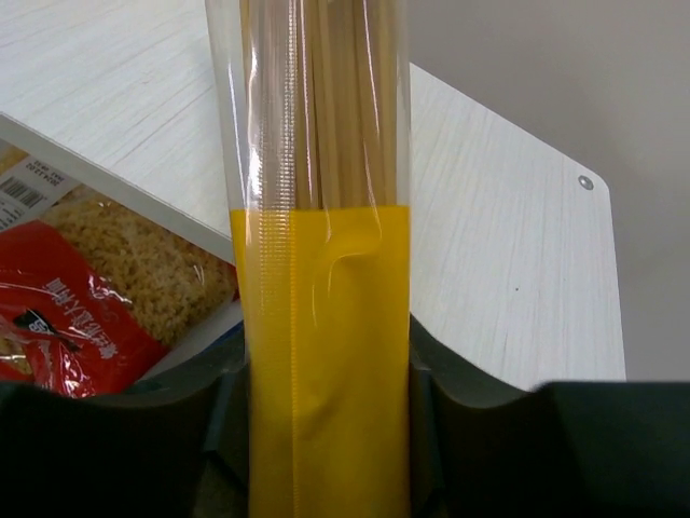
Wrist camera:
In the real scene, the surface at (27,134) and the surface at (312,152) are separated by 13.0 centimeters, point to point.
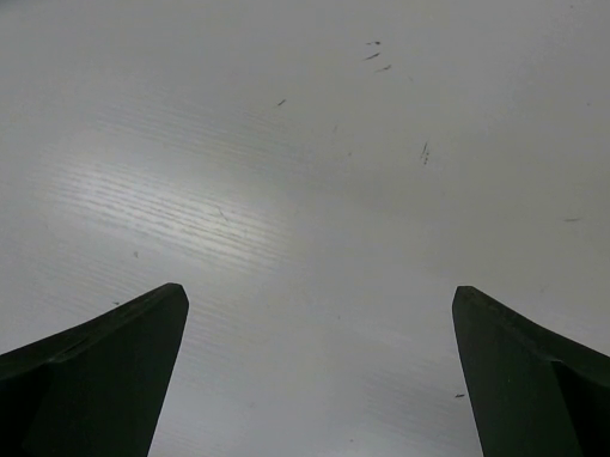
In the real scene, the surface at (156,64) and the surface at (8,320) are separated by 22.4 centimeters, point to point.
